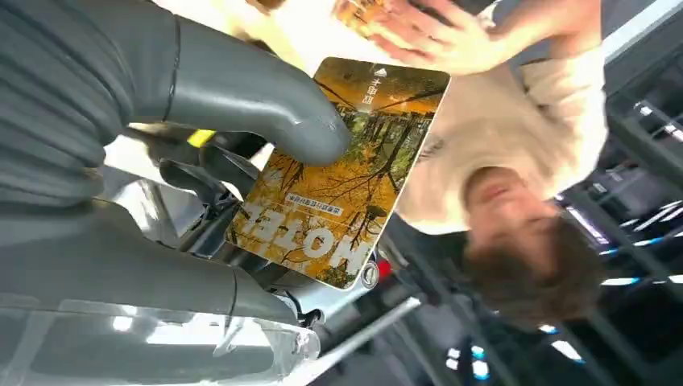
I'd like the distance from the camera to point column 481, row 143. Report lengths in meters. about 0.726m
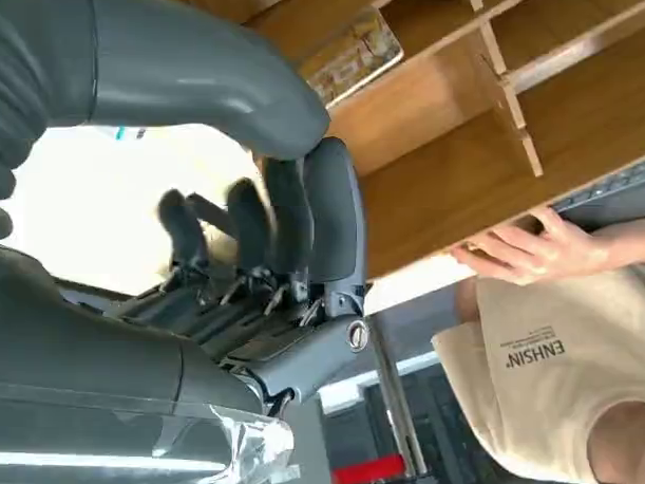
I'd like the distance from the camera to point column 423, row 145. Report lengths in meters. about 0.246m
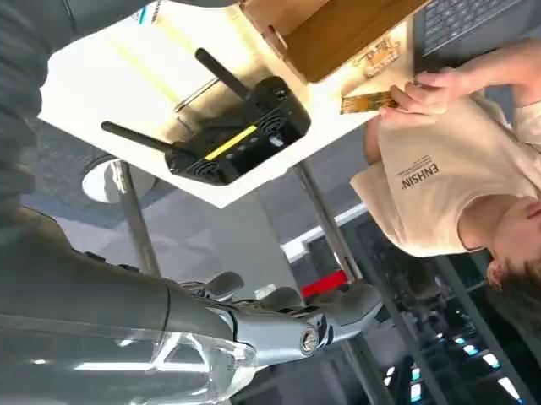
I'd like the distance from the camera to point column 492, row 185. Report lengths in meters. about 0.730m
